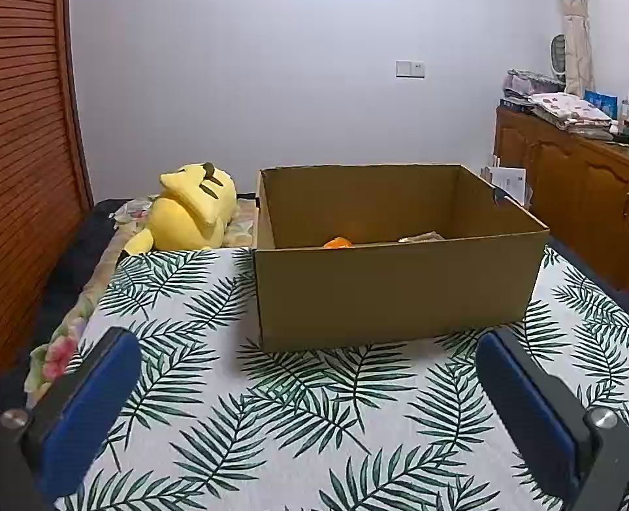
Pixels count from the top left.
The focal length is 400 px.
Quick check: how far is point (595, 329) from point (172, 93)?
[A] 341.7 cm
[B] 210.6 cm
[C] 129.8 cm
[B]
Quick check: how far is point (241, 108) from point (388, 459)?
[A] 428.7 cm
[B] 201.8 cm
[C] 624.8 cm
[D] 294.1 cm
[B]
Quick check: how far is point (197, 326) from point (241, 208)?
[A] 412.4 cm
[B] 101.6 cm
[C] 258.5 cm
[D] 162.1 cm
[B]
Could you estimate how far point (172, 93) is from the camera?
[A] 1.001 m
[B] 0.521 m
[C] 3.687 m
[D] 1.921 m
[D]
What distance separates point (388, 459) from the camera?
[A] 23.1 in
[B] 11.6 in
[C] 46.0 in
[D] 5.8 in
[B]
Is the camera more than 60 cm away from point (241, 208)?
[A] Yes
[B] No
[A]
